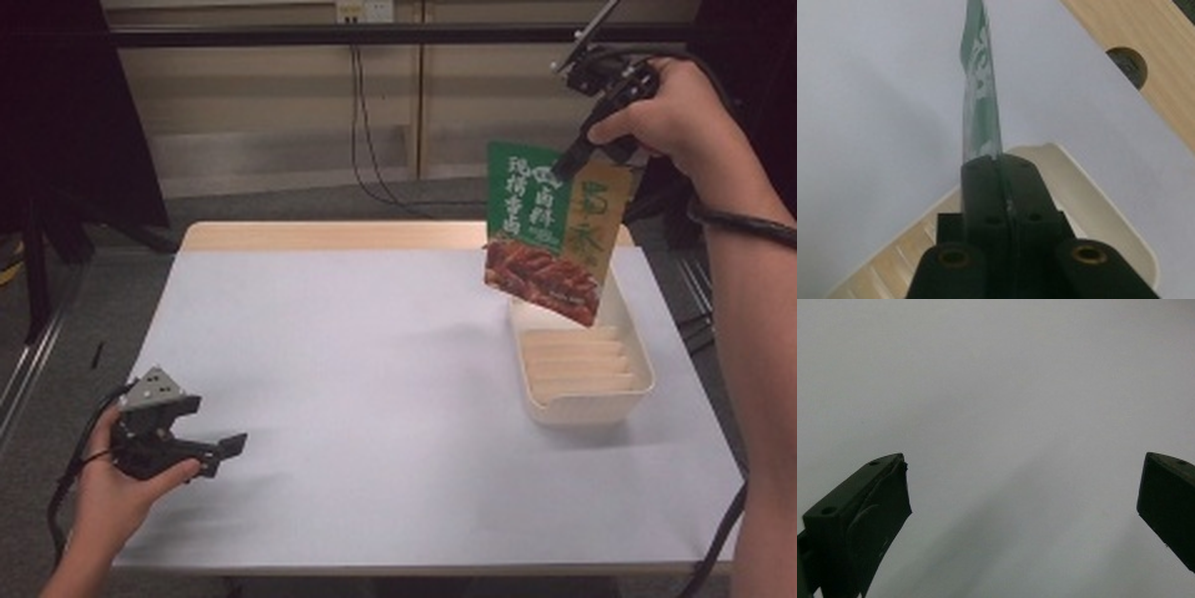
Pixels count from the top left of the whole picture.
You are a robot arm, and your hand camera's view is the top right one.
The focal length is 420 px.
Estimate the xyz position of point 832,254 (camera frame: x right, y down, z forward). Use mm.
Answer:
(-151, 96, 365)

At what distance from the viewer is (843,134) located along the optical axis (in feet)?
1.240

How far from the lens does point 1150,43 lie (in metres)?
0.424

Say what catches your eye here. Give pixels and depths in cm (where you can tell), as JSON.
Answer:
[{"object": "tray", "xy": [1070, 194], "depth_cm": 32.9}, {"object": "packet", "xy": [980, 80]}]

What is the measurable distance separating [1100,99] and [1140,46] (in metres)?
0.078

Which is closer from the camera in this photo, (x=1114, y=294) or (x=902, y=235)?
(x=1114, y=294)

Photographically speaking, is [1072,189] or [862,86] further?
[862,86]

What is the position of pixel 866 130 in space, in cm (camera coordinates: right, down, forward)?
(-12.1, -1.8, 37.9)

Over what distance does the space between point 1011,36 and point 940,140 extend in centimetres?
11.8

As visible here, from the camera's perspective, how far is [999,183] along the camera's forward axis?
0.108 m

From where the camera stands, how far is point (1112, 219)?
312 mm

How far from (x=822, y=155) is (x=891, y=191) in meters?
0.074

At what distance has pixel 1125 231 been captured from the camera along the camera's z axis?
0.307 meters

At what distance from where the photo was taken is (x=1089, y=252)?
7.7cm

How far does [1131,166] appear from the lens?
15.18 inches

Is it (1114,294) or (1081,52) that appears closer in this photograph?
(1114,294)

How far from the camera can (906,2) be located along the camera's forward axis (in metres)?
0.395

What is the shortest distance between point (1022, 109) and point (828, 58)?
191mm
